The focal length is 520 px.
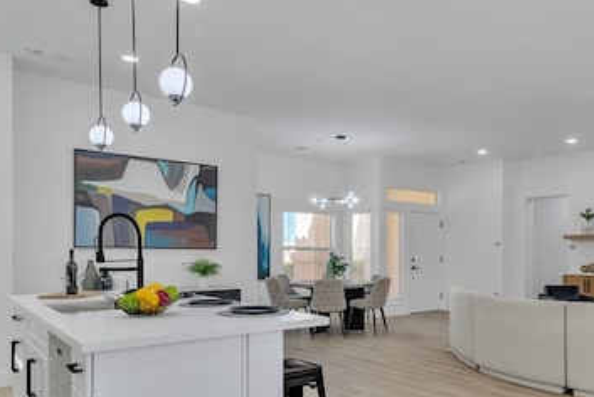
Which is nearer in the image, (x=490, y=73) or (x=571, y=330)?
(x=571, y=330)

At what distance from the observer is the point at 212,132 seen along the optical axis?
6.74 metres

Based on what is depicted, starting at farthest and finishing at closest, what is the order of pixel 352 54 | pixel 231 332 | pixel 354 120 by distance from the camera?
1. pixel 354 120
2. pixel 352 54
3. pixel 231 332

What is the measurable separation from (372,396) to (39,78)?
4.51 metres

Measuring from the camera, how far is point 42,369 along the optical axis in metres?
2.86

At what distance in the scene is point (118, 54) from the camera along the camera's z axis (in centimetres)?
512

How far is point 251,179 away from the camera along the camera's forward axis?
6943 mm

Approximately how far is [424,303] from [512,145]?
3532 millimetres

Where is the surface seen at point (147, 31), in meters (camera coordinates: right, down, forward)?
(-1.13, -1.29, 4.58)

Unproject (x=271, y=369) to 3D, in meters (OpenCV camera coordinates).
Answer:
(-0.11, 0.79, 2.37)

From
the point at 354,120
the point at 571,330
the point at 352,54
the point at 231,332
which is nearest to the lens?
the point at 231,332

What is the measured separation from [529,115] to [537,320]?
10.5 feet

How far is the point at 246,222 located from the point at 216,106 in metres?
1.43

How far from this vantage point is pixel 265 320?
7.83 feet

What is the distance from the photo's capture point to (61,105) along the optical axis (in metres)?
5.93

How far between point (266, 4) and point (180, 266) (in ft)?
11.3

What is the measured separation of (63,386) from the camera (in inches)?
96.1

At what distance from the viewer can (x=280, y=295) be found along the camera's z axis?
24.3 feet

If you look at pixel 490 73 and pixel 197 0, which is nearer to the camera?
pixel 197 0

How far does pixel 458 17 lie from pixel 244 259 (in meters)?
3.99

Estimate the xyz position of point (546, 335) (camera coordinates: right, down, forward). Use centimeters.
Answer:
(214, 117, 411)

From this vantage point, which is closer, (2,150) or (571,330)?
(571,330)

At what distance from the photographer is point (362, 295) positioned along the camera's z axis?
26.4 feet
